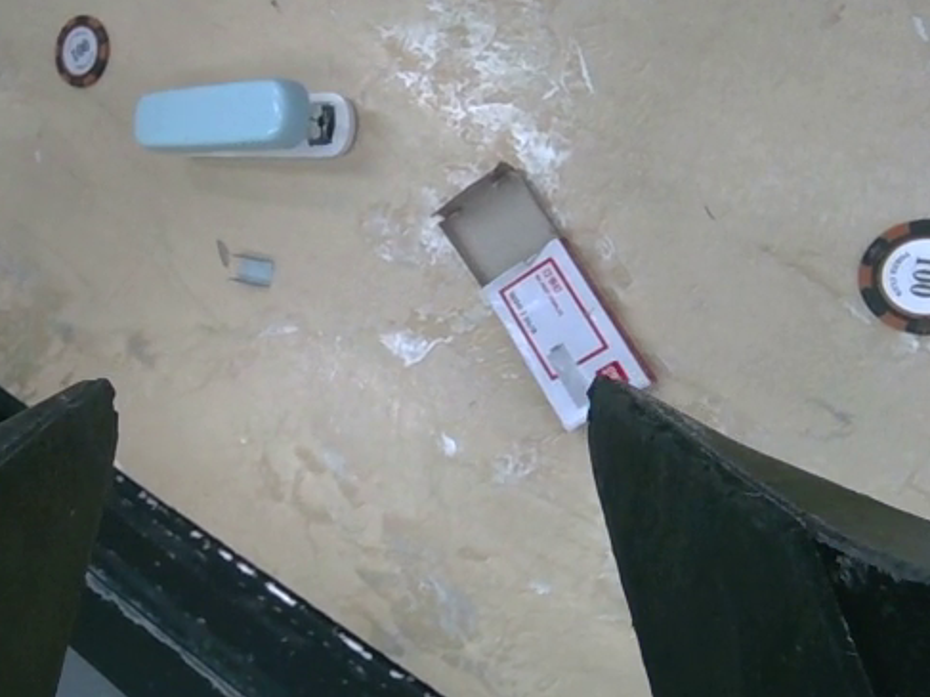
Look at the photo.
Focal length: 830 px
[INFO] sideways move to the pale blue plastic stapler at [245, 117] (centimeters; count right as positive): -4.3
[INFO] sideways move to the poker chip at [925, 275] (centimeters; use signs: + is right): +19.8
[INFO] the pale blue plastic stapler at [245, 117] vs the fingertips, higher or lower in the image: higher
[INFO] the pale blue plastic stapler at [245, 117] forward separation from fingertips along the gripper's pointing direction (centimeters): 21.4
